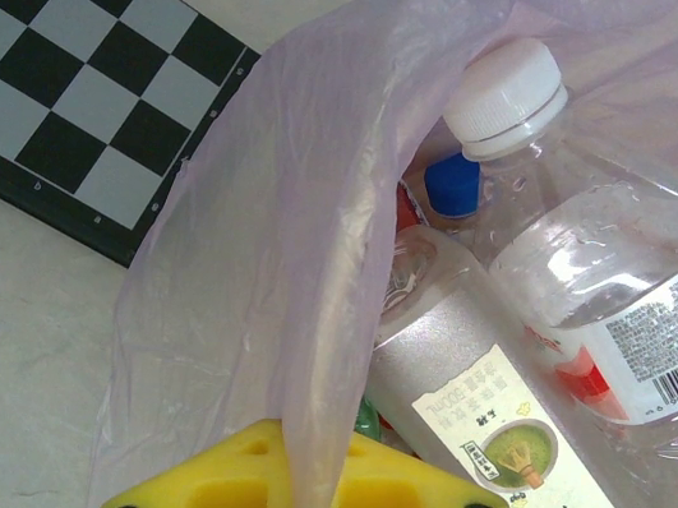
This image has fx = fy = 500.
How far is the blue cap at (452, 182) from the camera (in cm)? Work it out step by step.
Physical size: about 2.3 cm
Edges: (452, 157), (452, 217)
Apparent size = 217 - 157 = 60 px
Depth = focal length * physical size / apparent size = 500 * 2.3 / 60 = 19.2 cm
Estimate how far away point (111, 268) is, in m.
0.35
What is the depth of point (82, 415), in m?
0.33
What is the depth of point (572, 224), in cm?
15.6
